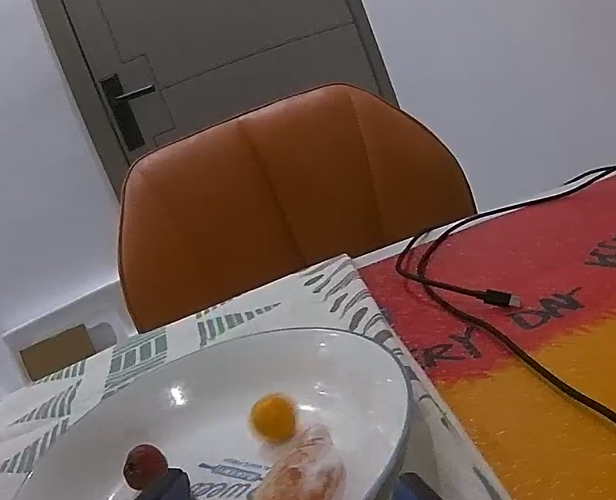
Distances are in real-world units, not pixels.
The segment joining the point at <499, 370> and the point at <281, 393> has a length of 4.7 in.
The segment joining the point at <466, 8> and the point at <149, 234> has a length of 32.2 in.
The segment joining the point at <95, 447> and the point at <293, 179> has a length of 21.8 in.
